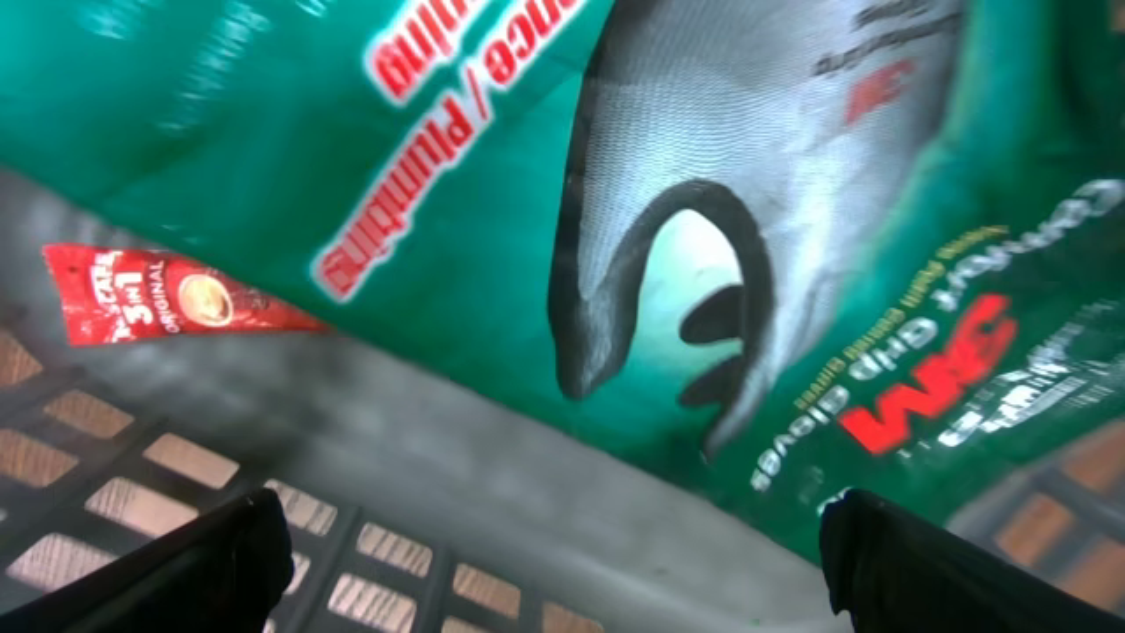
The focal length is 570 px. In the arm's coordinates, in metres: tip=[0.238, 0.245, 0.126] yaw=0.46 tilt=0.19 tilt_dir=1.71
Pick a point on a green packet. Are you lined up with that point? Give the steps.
Green packet: at (728, 222)
Where the gripper would land: (553, 450)
Error right in the image ≈ 0.030 m
Error up in the image ≈ 0.048 m
Image right, in the arm's axes = (cos(yaw), sin(yaw)) = (cos(0.46), sin(0.46)) = (0.896, 0.444)
Image up, in the arm's axes = (-sin(yaw), cos(yaw)) = (-0.444, 0.896)
Move = error right × image right + error up × image up = 0.030 × (0.896, 0.444) + 0.048 × (-0.444, 0.896) = (0.006, 0.056) m
Goal = tip + move = (0.238, 0.245) + (0.006, 0.056) = (0.244, 0.301) m
Length of the move = √(0.006² + 0.056²) = 0.056 m
Lined up (within 0.02 m)? 0.056 ≥ 0.02, so no
